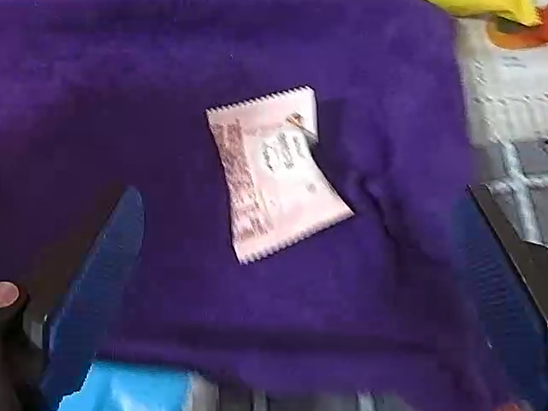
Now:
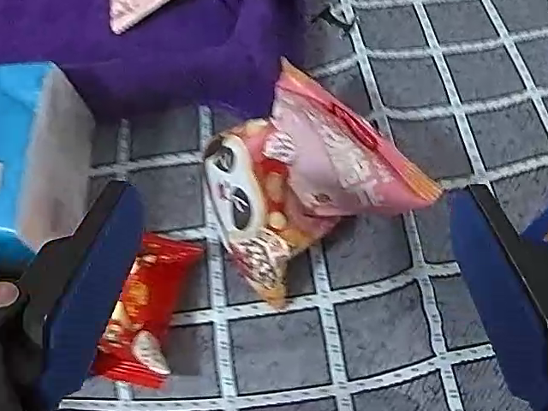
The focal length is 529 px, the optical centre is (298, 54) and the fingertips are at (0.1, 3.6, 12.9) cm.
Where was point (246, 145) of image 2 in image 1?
out of view
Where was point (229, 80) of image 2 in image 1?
[426, 399]
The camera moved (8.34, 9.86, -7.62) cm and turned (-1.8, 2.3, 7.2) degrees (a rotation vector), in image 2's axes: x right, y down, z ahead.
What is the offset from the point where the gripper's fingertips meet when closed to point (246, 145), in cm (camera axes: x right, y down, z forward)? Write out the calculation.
In image 1: out of view, so can't triangulate
Depth ≈ 18.8 cm
Right of the camera = (x - centre x) × depth / focal length = (246 - 298) × 18.8 / 529 = -1.8 cm
Down from the camera = (y - centre y) × depth / focal length = (145 - 54) × 18.8 / 529 = 3.2 cm
Offset = (right, down, depth) - fingertips = (-1.8, 3.2, 18.8) - (0.1, 3.6, 12.9) = (-1.9, -0.4, 5.9) cm
Between the fingers? no
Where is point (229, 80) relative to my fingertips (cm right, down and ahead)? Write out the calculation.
In image 1: (426, 399)
Lens distortion: too large to triangulate
Depth ≈ 23.8 cm
Right of the camera = (x - centre x) × depth / focal length = (229 - 298) × 23.8 / 529 = -3.1 cm
Down from the camera = (y - centre y) × depth / focal length = (80 - 54) × 23.8 / 529 = 1.2 cm
Offset = (right, down, depth) - fingertips = (-3.1, 1.2, 23.8) - (0.1, 3.6, 12.9) = (-3.2, -2.4, 10.9) cm
Between the fingers? no
